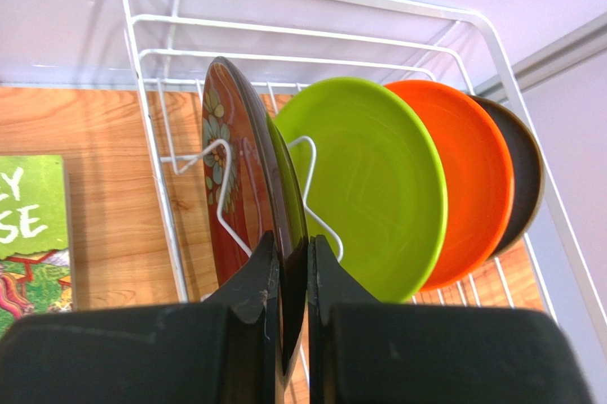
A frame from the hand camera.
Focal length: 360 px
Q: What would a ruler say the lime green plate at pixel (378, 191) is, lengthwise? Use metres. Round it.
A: approx. 0.13 metres
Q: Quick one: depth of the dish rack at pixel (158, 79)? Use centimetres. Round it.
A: approx. 26 centimetres
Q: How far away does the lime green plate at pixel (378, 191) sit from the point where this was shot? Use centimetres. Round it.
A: approx. 20 centimetres
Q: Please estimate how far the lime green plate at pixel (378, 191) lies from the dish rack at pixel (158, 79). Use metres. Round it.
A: approx. 0.18 metres
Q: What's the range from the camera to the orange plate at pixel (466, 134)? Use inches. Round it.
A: approx. 9 inches
